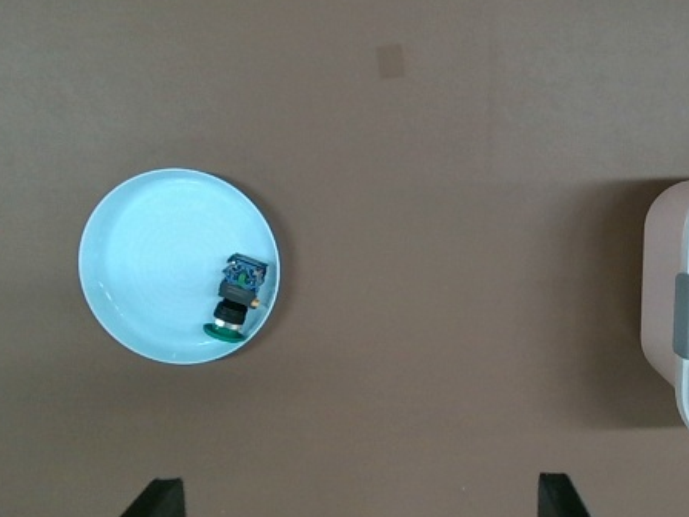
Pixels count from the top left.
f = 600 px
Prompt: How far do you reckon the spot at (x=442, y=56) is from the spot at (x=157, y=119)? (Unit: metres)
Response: Approximately 0.270 metres.

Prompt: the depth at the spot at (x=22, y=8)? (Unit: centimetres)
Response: Approximately 56.3 centimetres.

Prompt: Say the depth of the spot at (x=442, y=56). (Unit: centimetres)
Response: Approximately 54.6 centimetres.

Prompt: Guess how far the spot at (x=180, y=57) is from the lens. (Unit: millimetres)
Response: Approximately 560 millimetres.

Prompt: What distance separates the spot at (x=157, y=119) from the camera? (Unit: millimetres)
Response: Approximately 570 millimetres.

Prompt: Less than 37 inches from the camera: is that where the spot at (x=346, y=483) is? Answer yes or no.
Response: Yes.

